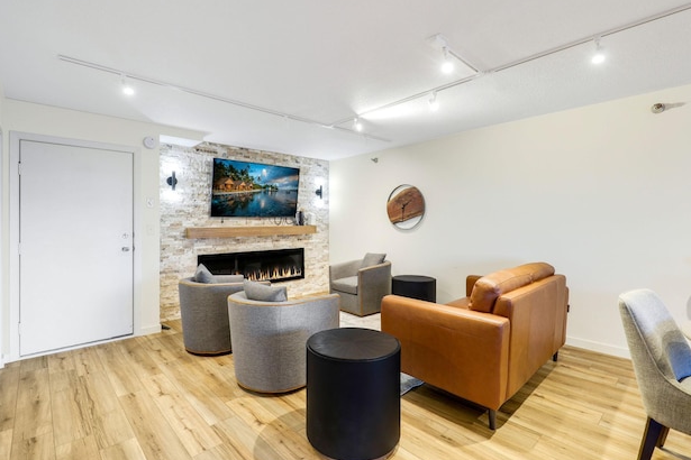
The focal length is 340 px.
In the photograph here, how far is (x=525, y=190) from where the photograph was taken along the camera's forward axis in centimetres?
398

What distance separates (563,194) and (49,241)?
5.46m

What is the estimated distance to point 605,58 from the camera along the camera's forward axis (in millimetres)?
2498

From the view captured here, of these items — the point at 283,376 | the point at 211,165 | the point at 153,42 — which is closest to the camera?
the point at 153,42

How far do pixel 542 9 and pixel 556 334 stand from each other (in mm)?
2567

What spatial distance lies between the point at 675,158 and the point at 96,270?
5.89 metres

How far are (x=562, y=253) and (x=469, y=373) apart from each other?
2.24m

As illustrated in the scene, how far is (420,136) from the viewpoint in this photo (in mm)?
4729

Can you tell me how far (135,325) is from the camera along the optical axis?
394 cm

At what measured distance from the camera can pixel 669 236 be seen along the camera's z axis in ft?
10.3

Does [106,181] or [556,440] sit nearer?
[556,440]

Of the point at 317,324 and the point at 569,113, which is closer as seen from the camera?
the point at 317,324

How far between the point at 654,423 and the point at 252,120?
4148 mm

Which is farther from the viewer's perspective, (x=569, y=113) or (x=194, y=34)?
(x=569, y=113)

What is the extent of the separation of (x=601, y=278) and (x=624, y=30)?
7.80 ft

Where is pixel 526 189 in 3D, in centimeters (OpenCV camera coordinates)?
(211, -48, 397)

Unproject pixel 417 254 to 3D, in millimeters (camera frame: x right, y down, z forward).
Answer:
(1079, 363, 5095)

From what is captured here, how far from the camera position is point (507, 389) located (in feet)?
7.32

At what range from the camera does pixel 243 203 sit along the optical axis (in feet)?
17.8

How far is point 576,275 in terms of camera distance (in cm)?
363

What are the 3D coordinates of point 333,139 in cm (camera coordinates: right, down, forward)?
(-18, -132, 490)

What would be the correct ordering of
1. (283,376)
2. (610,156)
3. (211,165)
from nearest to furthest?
1. (283,376)
2. (610,156)
3. (211,165)

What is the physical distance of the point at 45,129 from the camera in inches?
133
